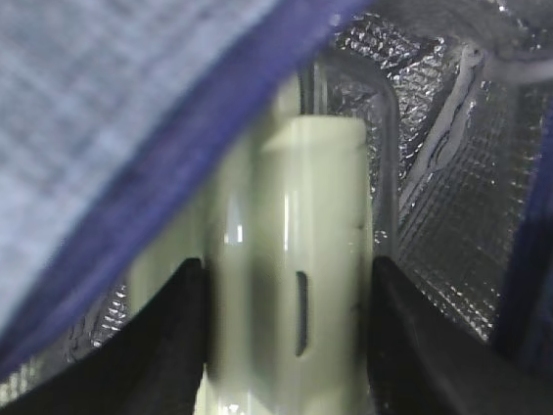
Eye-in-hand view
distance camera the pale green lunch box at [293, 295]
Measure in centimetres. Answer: Maybe 8.9cm.
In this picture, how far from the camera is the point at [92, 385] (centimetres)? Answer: Depth: 7.0cm.
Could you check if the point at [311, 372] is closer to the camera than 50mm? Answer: no
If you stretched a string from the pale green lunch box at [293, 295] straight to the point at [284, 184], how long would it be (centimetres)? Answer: It's about 2.0cm.
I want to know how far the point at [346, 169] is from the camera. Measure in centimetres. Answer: Roughly 8.8cm.
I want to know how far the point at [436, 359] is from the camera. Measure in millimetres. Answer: Somewhere near 75mm.
